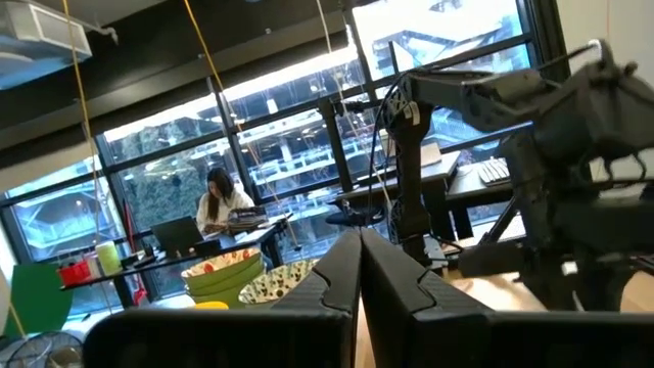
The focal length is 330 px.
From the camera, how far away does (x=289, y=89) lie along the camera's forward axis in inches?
127.07

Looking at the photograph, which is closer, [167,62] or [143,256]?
[143,256]

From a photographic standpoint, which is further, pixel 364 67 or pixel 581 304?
pixel 364 67

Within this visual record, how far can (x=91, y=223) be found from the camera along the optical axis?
11.521 ft

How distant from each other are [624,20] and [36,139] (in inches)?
203.98

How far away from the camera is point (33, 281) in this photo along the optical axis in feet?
9.652

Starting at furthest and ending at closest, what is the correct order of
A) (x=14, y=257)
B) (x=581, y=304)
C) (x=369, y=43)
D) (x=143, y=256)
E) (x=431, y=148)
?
(x=14, y=257) → (x=369, y=43) → (x=143, y=256) → (x=431, y=148) → (x=581, y=304)

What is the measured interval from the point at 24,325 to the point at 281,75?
3221mm

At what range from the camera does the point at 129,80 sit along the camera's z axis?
3111 millimetres

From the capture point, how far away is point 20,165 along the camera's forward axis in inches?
131.57

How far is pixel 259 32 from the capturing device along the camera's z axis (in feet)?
9.773

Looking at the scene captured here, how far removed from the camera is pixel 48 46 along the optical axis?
2541 millimetres

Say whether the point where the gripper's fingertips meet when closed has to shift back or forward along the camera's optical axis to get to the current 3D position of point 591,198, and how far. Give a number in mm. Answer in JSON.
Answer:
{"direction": "forward", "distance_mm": 182}

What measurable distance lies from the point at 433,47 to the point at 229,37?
73.55 inches

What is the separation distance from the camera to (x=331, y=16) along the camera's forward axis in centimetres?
296.0

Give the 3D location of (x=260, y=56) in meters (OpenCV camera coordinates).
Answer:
(-0.647, -1.207, 3.045)

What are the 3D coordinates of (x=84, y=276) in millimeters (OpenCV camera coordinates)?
(-1631, 592, 2169)

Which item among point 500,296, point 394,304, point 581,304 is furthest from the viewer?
point 500,296

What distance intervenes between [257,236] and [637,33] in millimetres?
2962

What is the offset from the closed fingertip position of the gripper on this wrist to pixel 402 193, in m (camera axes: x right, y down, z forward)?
(0.140, -0.006, 0.582)

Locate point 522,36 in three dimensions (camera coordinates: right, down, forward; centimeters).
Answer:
(171.6, -134.6, 291.5)

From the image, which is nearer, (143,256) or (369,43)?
(143,256)

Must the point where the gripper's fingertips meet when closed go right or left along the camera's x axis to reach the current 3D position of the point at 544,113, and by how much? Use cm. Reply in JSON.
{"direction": "right", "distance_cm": 20.9}

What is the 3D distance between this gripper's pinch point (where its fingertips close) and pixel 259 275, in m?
0.395

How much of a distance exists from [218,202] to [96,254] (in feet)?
2.883

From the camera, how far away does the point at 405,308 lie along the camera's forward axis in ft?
0.197

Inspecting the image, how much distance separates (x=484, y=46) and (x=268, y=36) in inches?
77.08
